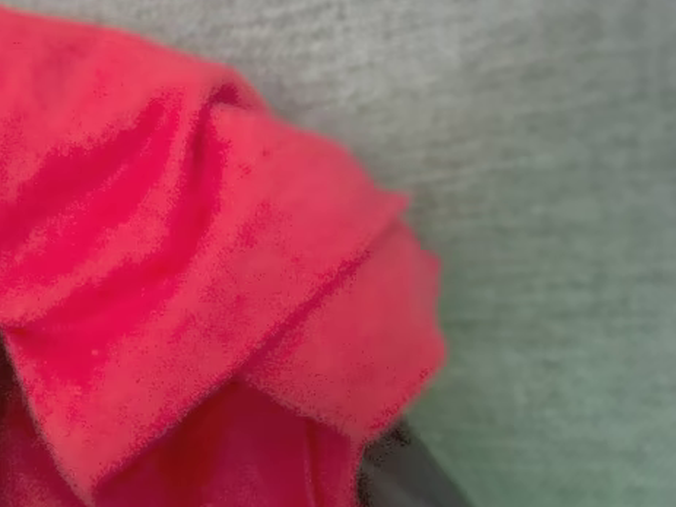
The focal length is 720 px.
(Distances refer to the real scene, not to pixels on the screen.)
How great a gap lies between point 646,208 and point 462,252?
20mm

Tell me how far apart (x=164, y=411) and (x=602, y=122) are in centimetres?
5.9

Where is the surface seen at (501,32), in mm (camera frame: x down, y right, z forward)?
(-25, 18, 91)

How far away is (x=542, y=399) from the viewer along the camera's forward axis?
9.5 centimetres

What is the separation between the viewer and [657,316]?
94 mm

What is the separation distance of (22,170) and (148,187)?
0.01 meters

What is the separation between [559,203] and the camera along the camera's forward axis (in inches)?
3.65

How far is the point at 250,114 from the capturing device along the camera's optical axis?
3.15 inches

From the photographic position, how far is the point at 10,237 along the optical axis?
0.08 metres

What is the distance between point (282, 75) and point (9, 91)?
3.3 centimetres

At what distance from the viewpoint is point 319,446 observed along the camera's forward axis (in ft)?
0.29

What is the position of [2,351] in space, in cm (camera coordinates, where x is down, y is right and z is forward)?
(1.3, -4.5, 9.0)

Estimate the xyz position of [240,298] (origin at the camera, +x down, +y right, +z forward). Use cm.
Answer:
(0.5, -1.0, 7.7)

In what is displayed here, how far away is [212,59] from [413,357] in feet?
0.14

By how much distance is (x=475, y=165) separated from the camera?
92 mm

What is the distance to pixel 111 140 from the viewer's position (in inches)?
3.14

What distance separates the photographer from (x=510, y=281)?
0.09m

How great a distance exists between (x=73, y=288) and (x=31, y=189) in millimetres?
13
